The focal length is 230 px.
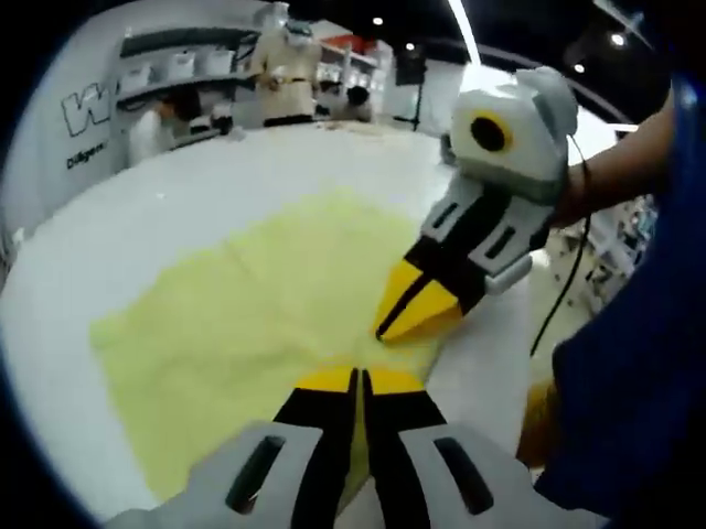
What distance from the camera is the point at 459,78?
343.3 cm

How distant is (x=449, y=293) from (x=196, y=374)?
15.6 centimetres

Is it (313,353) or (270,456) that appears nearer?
(270,456)

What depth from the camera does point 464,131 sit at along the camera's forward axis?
0.387ft

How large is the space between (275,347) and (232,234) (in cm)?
14.7

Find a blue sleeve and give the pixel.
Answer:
[640, 364]

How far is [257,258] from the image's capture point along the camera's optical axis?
19.4cm

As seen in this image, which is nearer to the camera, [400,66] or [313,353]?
[313,353]

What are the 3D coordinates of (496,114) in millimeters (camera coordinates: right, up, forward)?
(76, 83, 92)

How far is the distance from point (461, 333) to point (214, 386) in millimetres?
170

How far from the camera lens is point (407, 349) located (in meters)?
0.14

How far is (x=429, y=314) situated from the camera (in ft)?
0.41

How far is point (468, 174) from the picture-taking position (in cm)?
15.4

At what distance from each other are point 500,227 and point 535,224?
24 mm

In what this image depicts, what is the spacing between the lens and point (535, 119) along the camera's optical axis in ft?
0.26

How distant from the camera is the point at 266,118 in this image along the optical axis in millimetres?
1181

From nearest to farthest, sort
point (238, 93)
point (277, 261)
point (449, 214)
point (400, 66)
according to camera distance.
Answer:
point (449, 214)
point (277, 261)
point (400, 66)
point (238, 93)

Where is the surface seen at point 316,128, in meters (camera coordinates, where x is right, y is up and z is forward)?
(-0.221, 0.703, 1.051)
